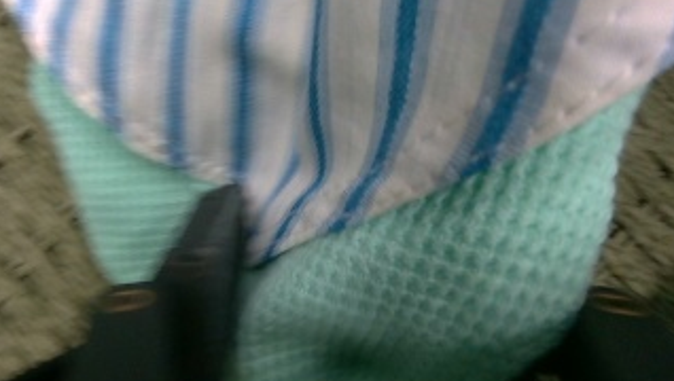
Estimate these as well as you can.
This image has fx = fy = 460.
Compute the depth of point (579,307) in camera coordinates. In inches, please. Format: JSON

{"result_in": 2.8}

From the camera, how far is point (136,257)? In inches, please. Format: JSON

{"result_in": 3.7}

Report the depth difference of point (619,238) with respect to point (160,200). In inches, please. Format: JSON

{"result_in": 1.1}

From this vantage point, how far off is the mint-green cloth seen at (403,331)? In inches, please. Format: JSON

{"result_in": 2.8}

Looking at this photo, what's the depth of point (210,339)? In inches, please. Format: JSON

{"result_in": 2.7}

